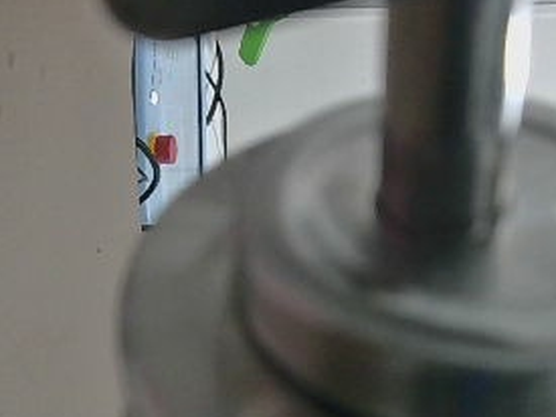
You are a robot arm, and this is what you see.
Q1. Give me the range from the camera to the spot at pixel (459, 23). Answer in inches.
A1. It's roughly 4.0 inches from the lens.

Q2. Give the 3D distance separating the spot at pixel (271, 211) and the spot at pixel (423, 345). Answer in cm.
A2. About 2.9 centimeters.

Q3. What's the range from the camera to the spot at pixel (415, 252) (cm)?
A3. I'd say 11.2 centimeters.

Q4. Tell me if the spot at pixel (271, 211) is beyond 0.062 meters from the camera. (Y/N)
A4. Y

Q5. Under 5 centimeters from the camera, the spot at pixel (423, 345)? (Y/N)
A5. N

